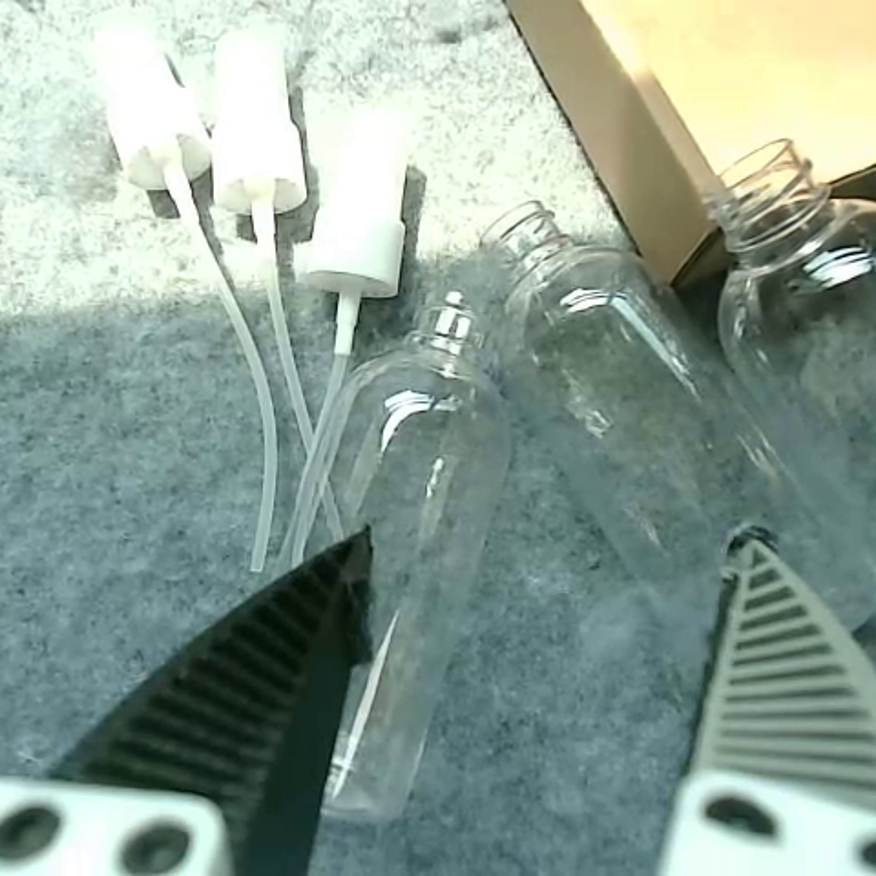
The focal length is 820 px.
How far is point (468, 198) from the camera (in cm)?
21.6
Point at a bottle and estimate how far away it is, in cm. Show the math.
Location: (614, 378)
Edges: (574, 484), (734, 389)
Size in the image = √((734 − 574)² + (484 − 389)²) = 186 px
Physical size ≈ 4.3 cm
Distance = focal length × physical size ÷ size in the image = 820 × 4.3 ÷ 186 = 19.0 cm
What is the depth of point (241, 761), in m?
0.087
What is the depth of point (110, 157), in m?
0.222
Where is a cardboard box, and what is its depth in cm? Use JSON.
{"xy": [849, 86], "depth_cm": 21.4}
